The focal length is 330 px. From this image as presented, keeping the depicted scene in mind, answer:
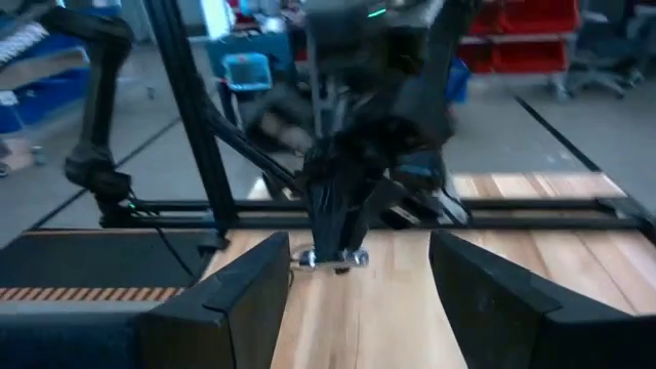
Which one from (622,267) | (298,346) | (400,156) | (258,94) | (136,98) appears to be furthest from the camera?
(136,98)

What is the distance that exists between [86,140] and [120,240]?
1.595 m

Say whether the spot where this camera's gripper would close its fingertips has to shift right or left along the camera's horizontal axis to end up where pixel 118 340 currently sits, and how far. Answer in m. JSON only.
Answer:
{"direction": "left", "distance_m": 0.033}

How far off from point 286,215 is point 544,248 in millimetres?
454

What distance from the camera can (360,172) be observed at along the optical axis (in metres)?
0.257

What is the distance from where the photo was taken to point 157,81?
182.41 inches

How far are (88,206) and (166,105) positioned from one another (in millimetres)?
2218

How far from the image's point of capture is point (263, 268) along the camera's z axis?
0.250 feet

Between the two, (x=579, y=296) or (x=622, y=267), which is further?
(x=622, y=267)

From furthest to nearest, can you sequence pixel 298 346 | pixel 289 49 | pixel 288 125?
pixel 289 49 → pixel 298 346 → pixel 288 125

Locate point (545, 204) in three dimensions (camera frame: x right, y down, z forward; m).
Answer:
(0.394, 0.033, 0.598)

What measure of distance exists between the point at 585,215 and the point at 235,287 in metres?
0.688

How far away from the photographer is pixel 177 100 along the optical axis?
509 mm

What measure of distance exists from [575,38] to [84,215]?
13.906 ft

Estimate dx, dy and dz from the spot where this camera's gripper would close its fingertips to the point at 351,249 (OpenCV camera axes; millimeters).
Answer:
(5, 28, 135)

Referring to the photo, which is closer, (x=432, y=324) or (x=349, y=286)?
(x=432, y=324)

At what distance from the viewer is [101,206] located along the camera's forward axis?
0.660m

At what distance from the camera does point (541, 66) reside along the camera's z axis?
3120mm

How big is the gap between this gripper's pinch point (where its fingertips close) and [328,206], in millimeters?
142

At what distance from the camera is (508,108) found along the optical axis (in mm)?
3056

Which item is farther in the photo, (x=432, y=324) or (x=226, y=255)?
(x=226, y=255)

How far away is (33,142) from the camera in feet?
10.400

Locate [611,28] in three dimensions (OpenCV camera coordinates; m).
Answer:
(2.550, -1.434, 2.965)

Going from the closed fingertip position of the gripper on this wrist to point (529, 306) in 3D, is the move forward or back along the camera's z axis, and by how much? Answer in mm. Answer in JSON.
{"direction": "back", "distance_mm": 49}

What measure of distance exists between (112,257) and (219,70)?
1452 mm

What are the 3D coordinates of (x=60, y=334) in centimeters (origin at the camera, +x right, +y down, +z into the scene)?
(-2.8, 1.6, 3.4)

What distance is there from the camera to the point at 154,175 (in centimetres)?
265.9
